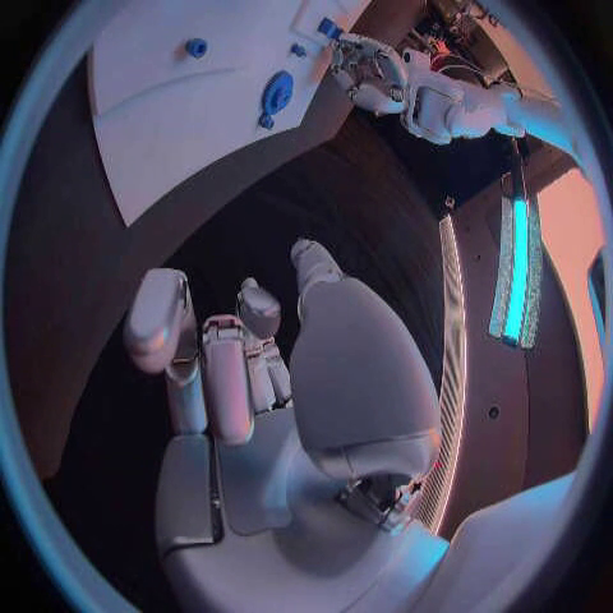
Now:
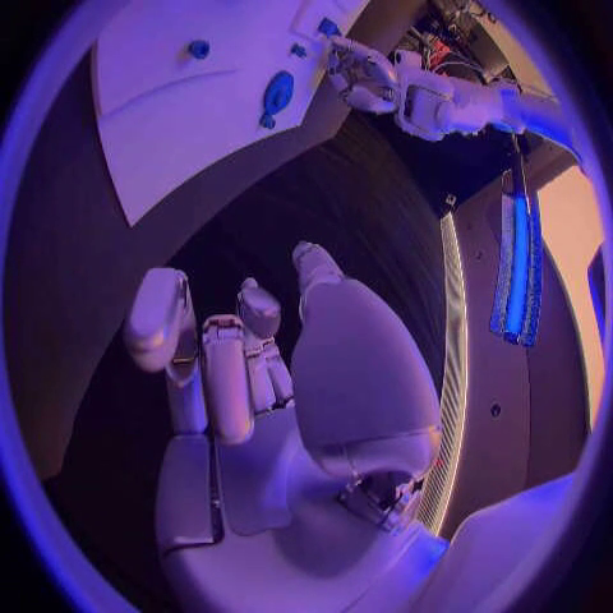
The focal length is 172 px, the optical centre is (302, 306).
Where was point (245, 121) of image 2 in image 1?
[244, 122]
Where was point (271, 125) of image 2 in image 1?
[270, 126]
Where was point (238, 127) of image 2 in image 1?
[236, 127]
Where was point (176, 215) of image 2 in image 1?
[174, 215]
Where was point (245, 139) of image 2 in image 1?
[244, 140]
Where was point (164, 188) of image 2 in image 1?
[161, 188]
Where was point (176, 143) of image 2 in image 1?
[174, 143]
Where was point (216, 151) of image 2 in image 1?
[214, 151]
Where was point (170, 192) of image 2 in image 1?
[168, 192]
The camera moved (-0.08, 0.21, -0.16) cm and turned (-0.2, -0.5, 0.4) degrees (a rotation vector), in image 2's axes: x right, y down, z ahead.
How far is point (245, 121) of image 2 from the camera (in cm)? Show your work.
In image 1: (244, 122)
Lens distortion: too large to triangulate
Depth by eye ≈ 19.3 cm
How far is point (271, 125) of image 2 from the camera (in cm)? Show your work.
In image 1: (270, 126)
Lens distortion: too large to triangulate
Depth by eye ≈ 22.1 cm
